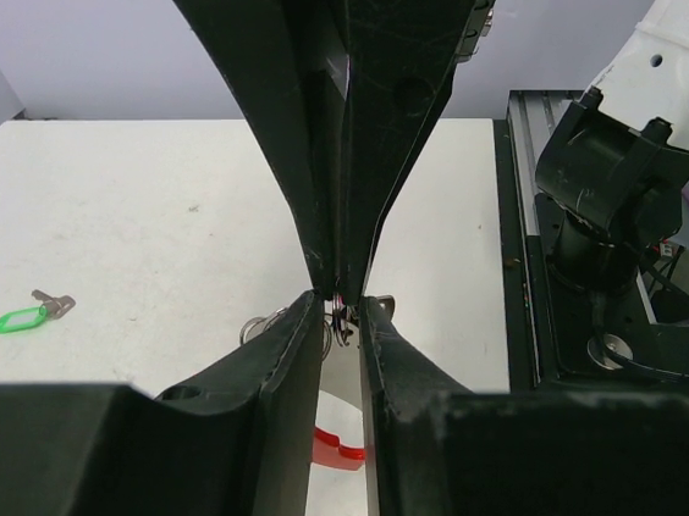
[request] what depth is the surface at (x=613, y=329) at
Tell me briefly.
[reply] In this image, the depth of the surface at (x=613, y=329) is roughly 13.8 inches.
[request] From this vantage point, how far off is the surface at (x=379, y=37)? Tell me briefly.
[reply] Along the camera's viewing axis, the surface at (x=379, y=37) is 3.2 inches out.
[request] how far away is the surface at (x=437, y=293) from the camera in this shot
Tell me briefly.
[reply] The distance between the lens and the surface at (x=437, y=293) is 15.9 inches.
